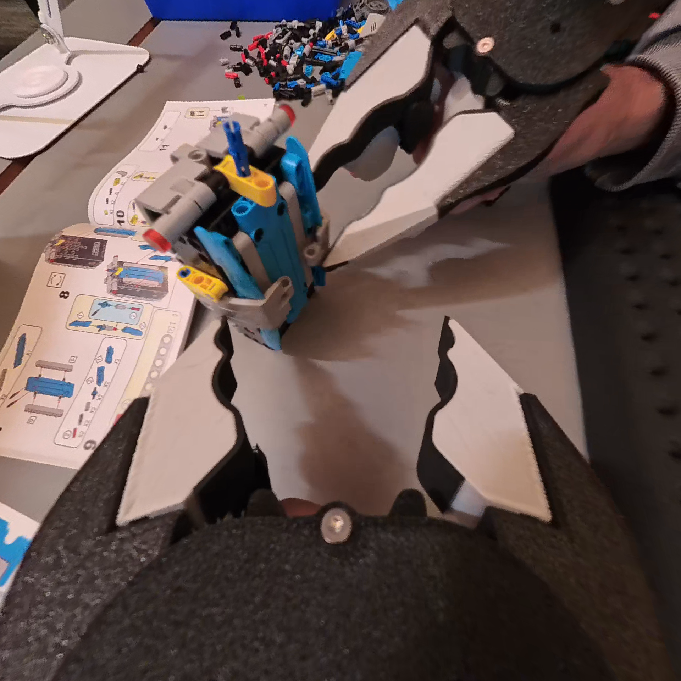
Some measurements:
Is the grey counter near (460, 280) out past 27 cm from the camera?
no

The spot at (61, 667) vs the spot at (593, 236): is the first one nearer the camera?
yes

Estimate depth: the spot at (466, 323). Round it.
approx. 20 cm

For this photo, is the spot at (533, 90) or the spot at (373, 432) closer to the camera?
the spot at (533, 90)

Distance from camera to the spot at (14, 131): does it exceed 60 cm?
no

